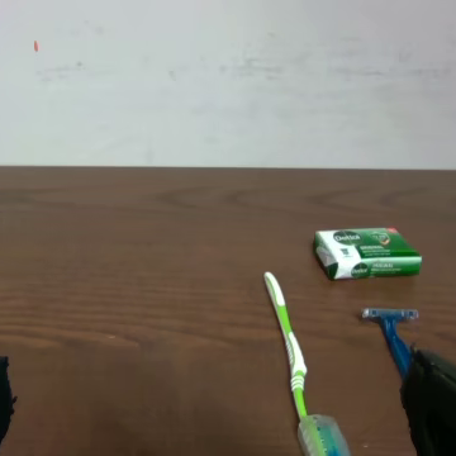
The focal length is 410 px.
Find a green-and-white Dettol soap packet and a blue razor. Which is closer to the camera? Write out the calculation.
Green-and-white Dettol soap packet: at (364, 252), depth ≈ 38.4 cm
Blue razor: at (386, 317), depth ≈ 33.9 cm
Depths: 33.9 < 38.4
Closer to the camera: blue razor
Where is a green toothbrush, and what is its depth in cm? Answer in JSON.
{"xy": [324, 436], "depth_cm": 24.5}
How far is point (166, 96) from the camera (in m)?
0.56
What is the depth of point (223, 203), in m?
0.52
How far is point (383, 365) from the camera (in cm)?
30.6
